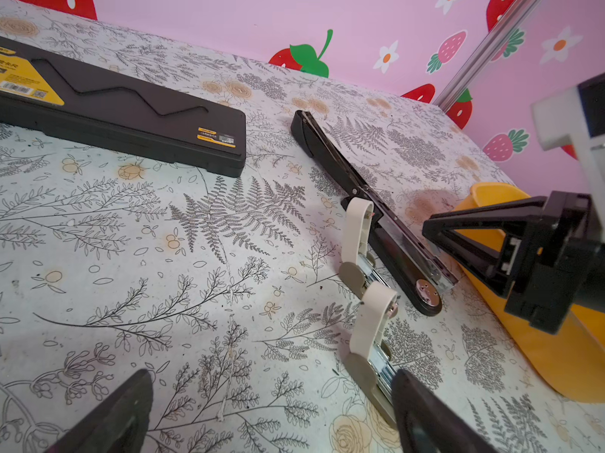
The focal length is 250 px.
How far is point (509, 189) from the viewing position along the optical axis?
40.1cm

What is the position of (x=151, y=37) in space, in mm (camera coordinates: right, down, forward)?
(-231, -268, 371)

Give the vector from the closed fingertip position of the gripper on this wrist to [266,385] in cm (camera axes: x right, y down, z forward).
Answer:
(-1.4, 4.9, 7.9)

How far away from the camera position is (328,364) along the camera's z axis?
0.652ft

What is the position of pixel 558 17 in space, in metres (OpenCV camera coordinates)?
(0.541, -0.418, 0.632)

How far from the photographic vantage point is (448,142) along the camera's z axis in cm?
62.4

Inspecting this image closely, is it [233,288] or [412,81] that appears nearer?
[233,288]

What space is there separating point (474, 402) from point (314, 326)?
0.161 meters

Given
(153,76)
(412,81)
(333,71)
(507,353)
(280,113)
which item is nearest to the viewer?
(507,353)

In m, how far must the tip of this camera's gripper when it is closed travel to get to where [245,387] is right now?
0.091

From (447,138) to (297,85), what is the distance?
388 mm

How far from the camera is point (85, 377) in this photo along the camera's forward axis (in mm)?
130

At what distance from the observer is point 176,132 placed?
23.8 centimetres

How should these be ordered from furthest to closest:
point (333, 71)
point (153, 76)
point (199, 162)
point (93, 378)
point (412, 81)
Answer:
1. point (412, 81)
2. point (333, 71)
3. point (153, 76)
4. point (199, 162)
5. point (93, 378)

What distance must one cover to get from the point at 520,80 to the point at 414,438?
86.0 cm

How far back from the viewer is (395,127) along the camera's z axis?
54.9 cm

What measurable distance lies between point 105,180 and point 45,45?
0.212 m

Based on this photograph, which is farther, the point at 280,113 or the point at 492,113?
the point at 492,113

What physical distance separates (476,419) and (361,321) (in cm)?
15.3

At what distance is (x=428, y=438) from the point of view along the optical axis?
0.245ft

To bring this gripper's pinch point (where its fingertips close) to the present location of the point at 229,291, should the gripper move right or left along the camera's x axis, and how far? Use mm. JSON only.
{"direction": "left", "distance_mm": 48}

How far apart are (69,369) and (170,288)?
0.228 ft

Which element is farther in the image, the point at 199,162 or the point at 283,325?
the point at 199,162

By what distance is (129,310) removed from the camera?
159mm

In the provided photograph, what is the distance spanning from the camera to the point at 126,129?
217mm

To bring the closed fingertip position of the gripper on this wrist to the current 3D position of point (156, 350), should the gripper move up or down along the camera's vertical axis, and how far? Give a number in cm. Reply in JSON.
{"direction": "down", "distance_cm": 2.1}

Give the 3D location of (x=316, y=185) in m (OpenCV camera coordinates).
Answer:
(0.015, -0.048, 0.328)
